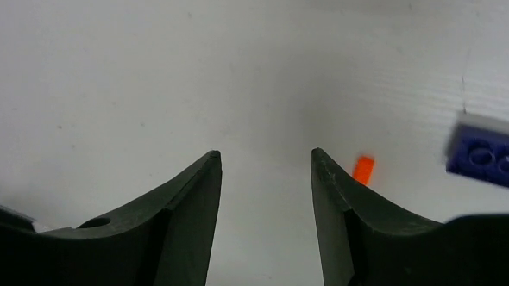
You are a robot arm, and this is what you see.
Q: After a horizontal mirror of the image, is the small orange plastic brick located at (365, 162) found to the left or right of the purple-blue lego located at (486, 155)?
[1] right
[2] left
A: 1
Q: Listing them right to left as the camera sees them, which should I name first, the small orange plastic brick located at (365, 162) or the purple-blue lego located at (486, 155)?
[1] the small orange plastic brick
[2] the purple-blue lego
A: 2
